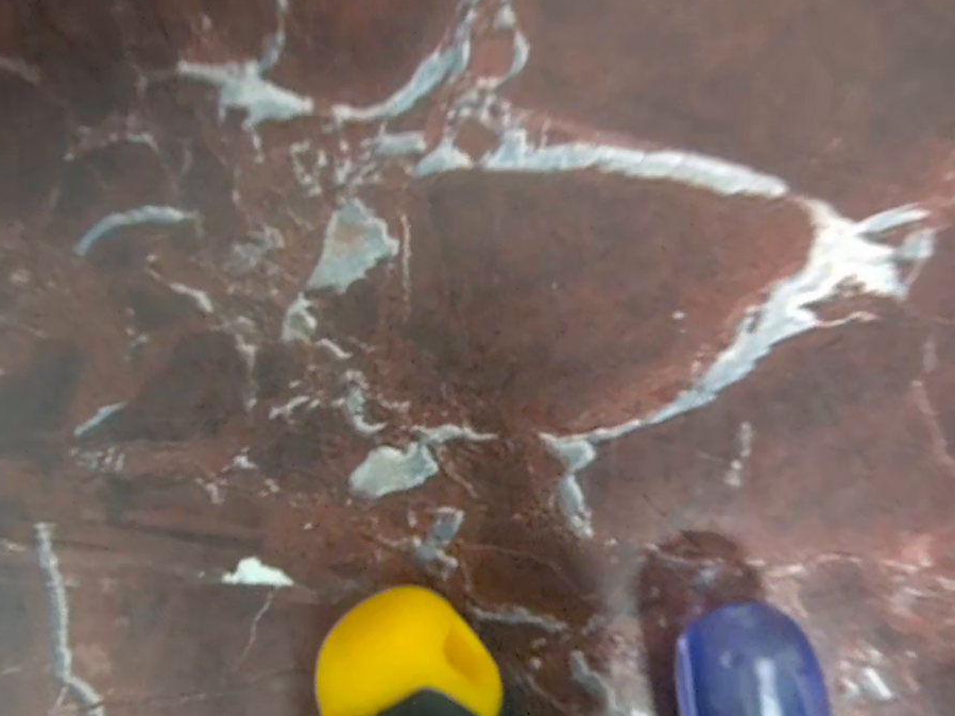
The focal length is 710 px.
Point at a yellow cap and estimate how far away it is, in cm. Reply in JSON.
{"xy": [401, 646], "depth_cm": 8.9}
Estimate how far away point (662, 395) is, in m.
0.107
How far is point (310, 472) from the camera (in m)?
0.108
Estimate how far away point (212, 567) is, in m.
0.110
